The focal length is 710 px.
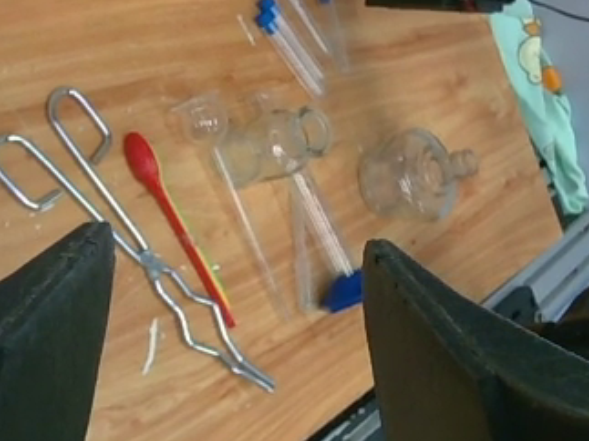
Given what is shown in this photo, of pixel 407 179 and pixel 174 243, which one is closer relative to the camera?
pixel 174 243

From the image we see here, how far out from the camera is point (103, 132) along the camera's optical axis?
43.6 cm

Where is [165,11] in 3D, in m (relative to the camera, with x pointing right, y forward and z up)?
(-0.091, 0.487, 0.147)

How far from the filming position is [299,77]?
1.874ft

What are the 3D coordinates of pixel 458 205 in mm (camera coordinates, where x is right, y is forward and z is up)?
(156, 698, 16)

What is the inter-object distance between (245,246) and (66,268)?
0.394 m

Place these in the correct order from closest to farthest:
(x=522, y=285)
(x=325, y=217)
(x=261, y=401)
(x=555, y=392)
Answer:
(x=555, y=392) < (x=261, y=401) < (x=325, y=217) < (x=522, y=285)

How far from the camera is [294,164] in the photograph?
0.469 metres

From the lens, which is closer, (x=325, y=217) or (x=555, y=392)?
(x=555, y=392)

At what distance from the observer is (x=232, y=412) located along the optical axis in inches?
18.76

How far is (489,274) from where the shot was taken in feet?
2.353

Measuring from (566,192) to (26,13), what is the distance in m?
0.675

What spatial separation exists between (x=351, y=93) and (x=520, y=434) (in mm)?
562

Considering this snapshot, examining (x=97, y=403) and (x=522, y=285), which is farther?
(x=522, y=285)

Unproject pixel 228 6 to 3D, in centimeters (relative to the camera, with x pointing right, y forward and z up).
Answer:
(-5.0, 52.9, 16.3)

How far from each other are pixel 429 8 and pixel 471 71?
0.247m

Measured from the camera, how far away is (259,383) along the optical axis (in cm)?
48.2

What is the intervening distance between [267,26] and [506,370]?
0.496 meters

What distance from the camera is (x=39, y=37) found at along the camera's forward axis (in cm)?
41.5

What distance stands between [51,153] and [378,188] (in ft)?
0.927

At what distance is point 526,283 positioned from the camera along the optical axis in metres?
0.761

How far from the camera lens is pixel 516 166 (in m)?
0.793

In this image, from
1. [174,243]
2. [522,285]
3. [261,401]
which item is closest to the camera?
[174,243]
